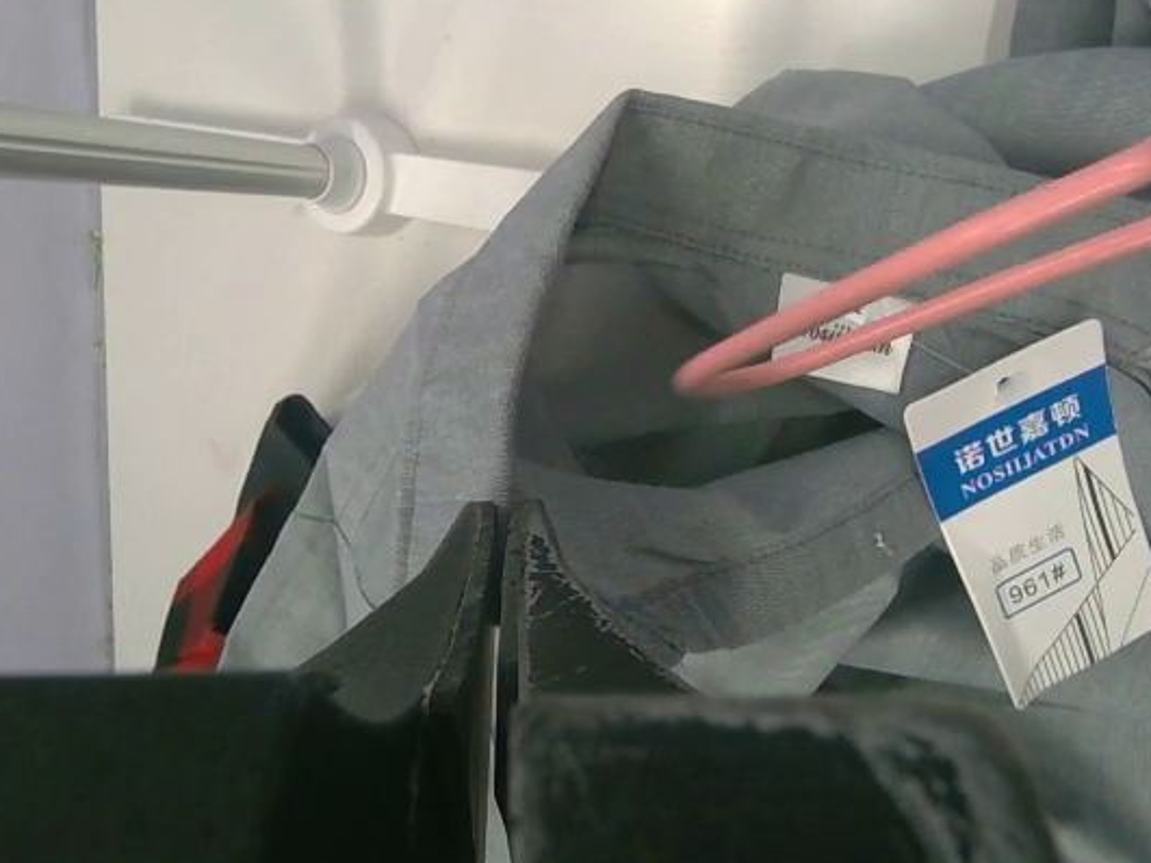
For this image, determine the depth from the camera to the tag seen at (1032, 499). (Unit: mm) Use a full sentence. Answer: The tag seen at (1032, 499) appears at a camera distance of 203 millimeters.
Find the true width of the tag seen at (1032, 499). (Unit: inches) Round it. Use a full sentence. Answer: Edge to edge, the tag seen at (1032, 499) spans 2 inches.
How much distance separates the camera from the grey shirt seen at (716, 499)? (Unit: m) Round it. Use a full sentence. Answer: The camera is separated from the grey shirt seen at (716, 499) by 0.20 meters.
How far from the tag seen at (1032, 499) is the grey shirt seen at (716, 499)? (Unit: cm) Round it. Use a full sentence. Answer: Taking depth into account, the grey shirt seen at (716, 499) and the tag seen at (1032, 499) are 8 centimeters apart.
